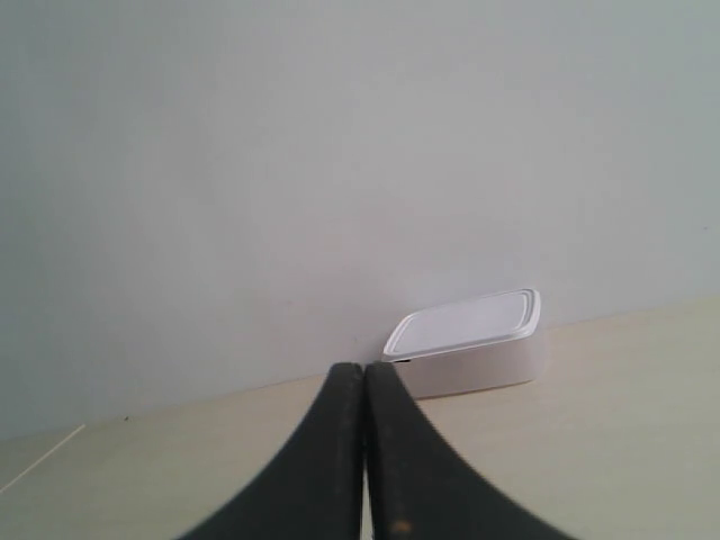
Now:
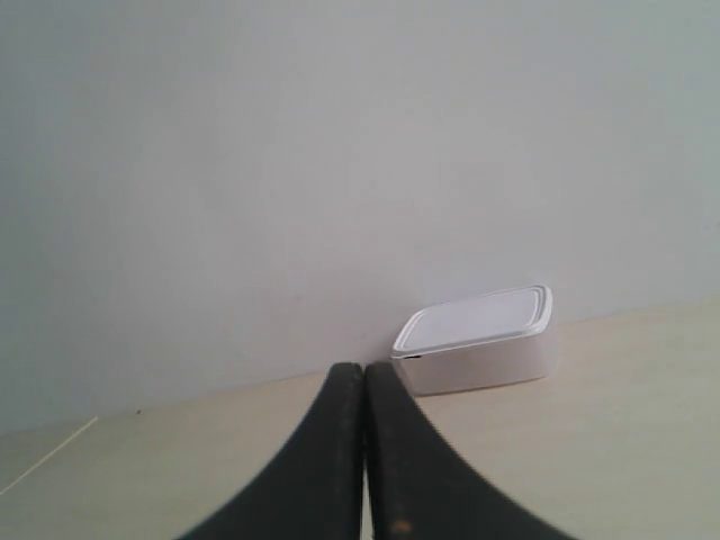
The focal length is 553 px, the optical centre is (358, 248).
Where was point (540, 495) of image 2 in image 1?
[529, 498]
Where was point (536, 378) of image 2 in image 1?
[525, 381]
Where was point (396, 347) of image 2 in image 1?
[386, 351]
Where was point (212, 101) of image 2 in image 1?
[200, 106]
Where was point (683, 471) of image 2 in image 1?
[670, 473]
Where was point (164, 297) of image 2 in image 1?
[153, 303]
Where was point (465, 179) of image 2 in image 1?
[454, 183]
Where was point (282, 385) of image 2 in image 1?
[273, 390]
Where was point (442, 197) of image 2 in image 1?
[431, 201]
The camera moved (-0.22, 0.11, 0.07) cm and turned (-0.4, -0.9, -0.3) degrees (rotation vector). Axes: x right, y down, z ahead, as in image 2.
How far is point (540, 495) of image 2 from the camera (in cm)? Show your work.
Match in image 1: (529, 498)
Lens distortion: small
Without the rotation = (529, 498) rotated by (0.4, 0.9, 0.3) degrees = (537, 496)
Parallax in x = 537 - 540 = -3 px, too small to triangulate
Estimated depth ~ 45.7 cm
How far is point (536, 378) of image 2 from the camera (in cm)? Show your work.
Match in image 1: (525, 381)
Lens distortion: small
Without the rotation = (525, 381) rotated by (0.4, 0.9, 0.3) degrees = (534, 378)
Parallax in x = 534 - 536 = -2 px, too small to triangulate
Estimated depth ~ 63.3 cm
